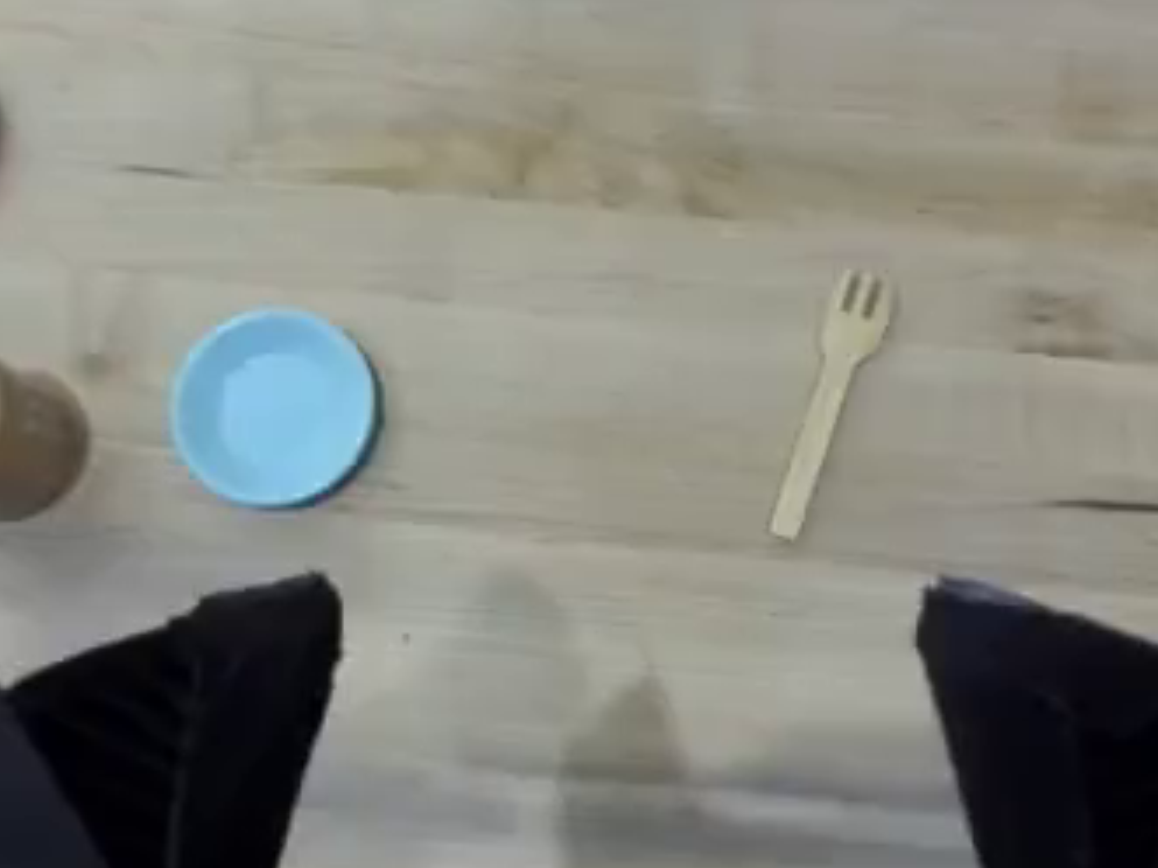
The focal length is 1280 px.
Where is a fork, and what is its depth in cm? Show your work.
Position in the image: (862, 309)
Endpoints: (786, 536), (873, 273)
Apparent span = √((873 - 786)² + (536 - 273)²) = 277 px
True span ≈ 11.2 cm
Depth = focal length · true span / apparent span = 1280 · 11.2 / 277 = 51.8 cm
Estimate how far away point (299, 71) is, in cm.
53.0
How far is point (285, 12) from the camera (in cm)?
53.5
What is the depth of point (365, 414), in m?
0.490
